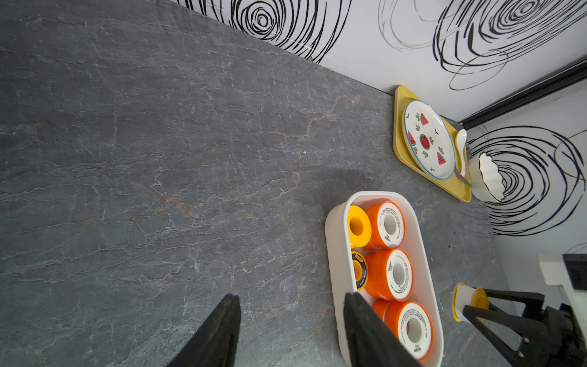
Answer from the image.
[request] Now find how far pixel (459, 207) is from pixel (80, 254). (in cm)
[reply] 75.4 cm
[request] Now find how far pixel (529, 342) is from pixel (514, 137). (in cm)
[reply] 63.7 cm
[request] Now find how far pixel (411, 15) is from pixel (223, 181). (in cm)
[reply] 45.4 cm
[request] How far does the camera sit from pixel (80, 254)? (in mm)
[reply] 198 mm
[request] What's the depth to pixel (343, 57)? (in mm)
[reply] 455 mm
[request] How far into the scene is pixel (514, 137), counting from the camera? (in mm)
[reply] 631 mm
